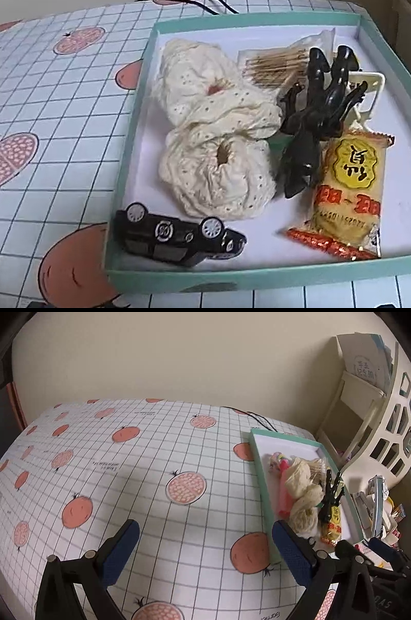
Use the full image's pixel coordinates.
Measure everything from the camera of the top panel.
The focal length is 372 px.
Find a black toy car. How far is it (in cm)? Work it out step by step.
Pixel: (178, 237)
Edge pixels: (111, 225), (242, 251)
Size in the image = √((242 − 111)² + (251 − 225)²) = 134 px
Actual size ≈ 7.4 cm
Depth = focal length × actual size / size in the image = 372 × 7.4 / 134 = 20.5 cm
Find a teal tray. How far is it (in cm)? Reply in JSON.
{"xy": [299, 276], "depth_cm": 18.5}
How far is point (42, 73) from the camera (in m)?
0.38
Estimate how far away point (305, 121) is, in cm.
21.5
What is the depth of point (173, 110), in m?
0.22
